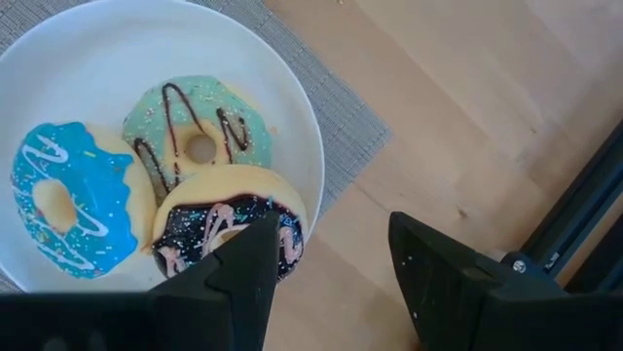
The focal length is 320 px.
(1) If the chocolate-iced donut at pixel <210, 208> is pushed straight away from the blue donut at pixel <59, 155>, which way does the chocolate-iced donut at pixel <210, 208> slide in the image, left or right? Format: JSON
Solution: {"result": "right"}
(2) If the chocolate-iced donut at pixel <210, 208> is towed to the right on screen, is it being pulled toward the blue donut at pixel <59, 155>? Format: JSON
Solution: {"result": "no"}
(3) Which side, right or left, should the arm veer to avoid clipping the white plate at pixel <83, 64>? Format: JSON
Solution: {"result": "right"}
